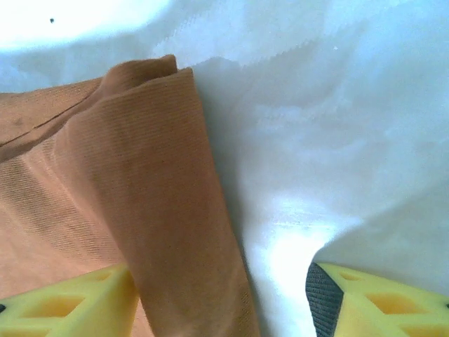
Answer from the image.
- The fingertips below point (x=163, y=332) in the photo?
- no
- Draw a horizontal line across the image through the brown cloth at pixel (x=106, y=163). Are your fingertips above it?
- no
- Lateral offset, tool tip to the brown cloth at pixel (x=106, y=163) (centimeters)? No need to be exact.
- left 3cm
